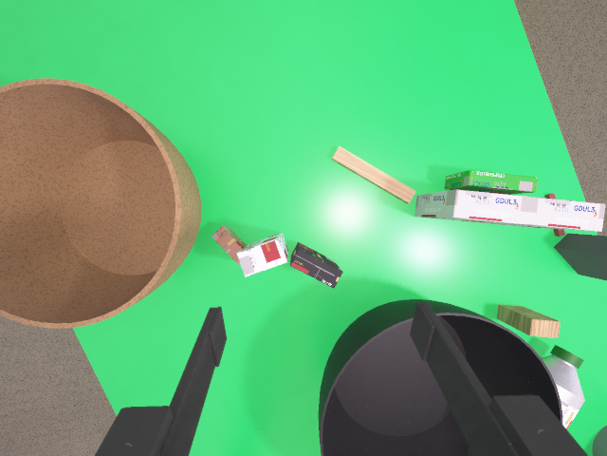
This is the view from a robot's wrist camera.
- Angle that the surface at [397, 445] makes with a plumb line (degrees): 28
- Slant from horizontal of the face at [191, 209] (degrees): 86
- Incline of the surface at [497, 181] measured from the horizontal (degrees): 0
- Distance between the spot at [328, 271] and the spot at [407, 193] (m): 0.16
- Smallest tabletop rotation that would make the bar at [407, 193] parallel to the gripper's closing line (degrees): 30
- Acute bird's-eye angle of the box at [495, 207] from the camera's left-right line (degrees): 5
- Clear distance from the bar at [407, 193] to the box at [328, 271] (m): 0.12
